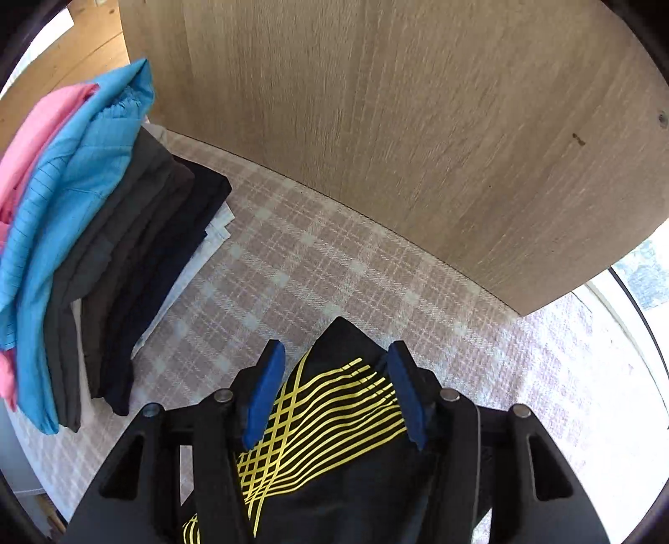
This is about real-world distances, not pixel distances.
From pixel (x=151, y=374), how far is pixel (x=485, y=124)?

0.273m

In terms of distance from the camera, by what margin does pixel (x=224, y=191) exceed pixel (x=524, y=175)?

0.093m

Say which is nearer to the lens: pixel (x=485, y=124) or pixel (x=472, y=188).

pixel (x=485, y=124)

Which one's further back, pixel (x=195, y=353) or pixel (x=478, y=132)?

pixel (x=195, y=353)

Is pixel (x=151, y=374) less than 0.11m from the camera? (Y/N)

N

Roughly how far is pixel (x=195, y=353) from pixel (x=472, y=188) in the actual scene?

0.213m

